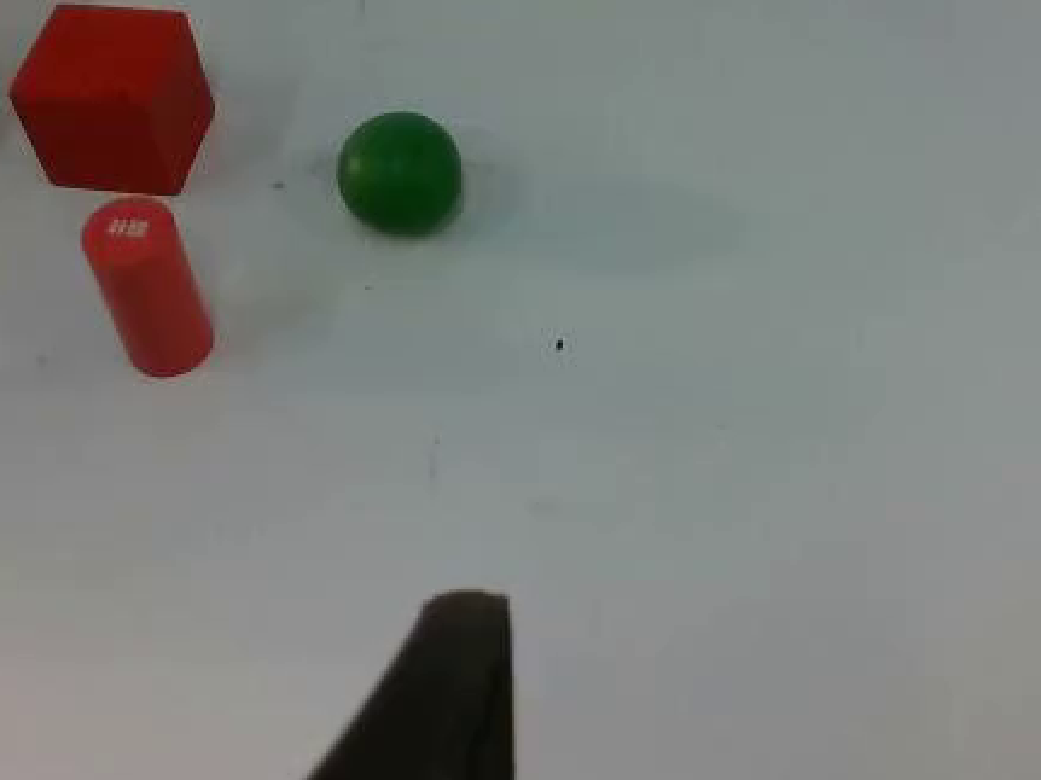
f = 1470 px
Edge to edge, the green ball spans 4.2 cm.
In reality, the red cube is 7.4 cm wide.
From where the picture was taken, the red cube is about 50.6 cm away.
